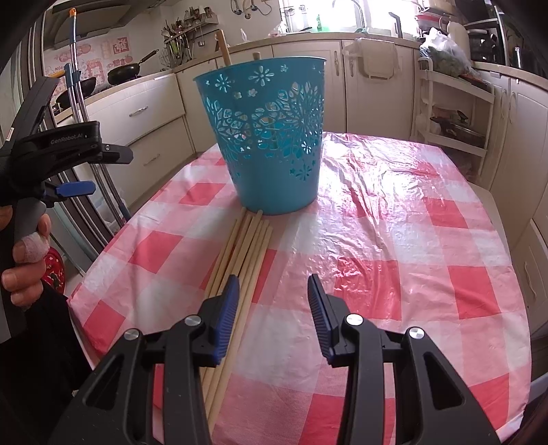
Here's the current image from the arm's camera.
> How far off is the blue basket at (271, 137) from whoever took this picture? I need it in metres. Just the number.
0.17
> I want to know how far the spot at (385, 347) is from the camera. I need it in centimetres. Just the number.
6
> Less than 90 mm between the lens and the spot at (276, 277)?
No.
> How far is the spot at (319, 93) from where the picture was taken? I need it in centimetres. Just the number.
16
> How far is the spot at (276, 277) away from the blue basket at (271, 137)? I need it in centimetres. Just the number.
12
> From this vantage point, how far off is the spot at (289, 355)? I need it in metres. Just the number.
0.12
